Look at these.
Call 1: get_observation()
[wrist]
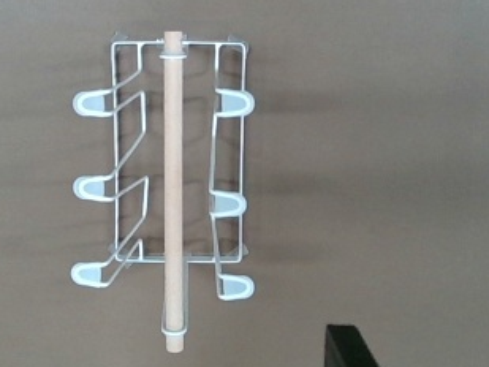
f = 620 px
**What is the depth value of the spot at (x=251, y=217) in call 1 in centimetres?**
65.4

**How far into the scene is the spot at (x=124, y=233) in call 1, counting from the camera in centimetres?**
64.7

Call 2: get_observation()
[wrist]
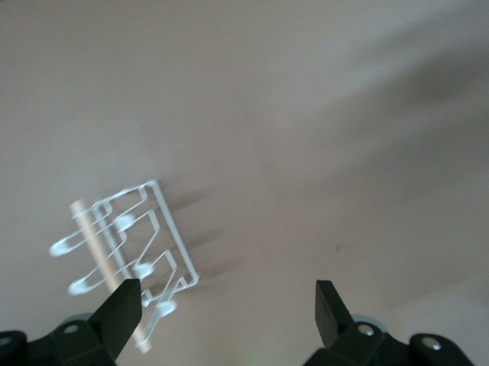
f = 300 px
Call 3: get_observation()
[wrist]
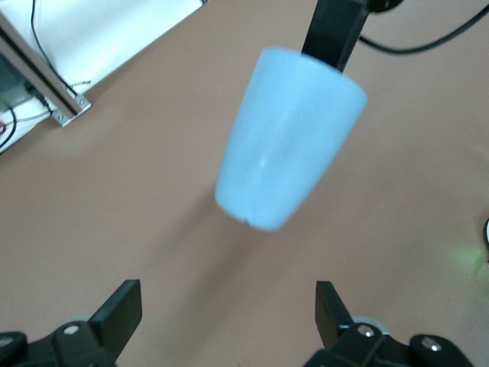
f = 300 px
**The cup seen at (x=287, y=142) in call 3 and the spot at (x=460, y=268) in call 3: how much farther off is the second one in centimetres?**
44.5

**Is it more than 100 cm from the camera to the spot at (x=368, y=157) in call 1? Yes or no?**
No.

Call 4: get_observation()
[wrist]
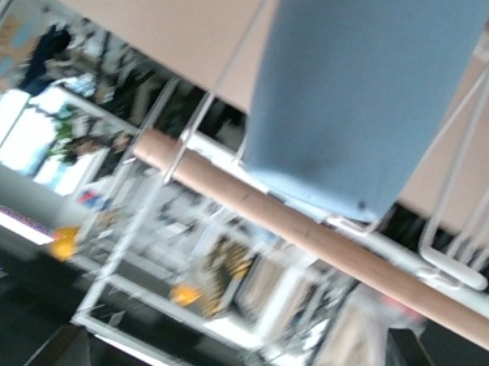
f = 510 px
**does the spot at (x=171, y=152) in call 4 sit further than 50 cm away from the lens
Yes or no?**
No.

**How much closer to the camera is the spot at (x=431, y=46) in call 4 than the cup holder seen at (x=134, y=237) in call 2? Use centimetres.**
45.3

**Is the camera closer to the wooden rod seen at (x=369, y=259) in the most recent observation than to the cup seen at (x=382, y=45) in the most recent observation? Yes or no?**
No.

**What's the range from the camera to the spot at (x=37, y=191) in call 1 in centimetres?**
63.0

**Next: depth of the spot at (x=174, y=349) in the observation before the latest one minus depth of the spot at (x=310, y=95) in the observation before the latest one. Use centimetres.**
33.9

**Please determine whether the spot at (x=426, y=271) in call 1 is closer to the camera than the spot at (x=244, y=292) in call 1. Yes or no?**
No.

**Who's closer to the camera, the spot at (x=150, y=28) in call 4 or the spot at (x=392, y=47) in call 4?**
spot at (x=392, y=47) in call 4

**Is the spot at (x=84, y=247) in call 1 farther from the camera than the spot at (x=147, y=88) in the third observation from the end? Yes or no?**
Yes.

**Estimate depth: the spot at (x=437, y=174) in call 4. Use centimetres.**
67.0

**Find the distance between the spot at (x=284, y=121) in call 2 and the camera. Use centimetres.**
57.9

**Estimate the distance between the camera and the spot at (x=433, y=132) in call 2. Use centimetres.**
58.9

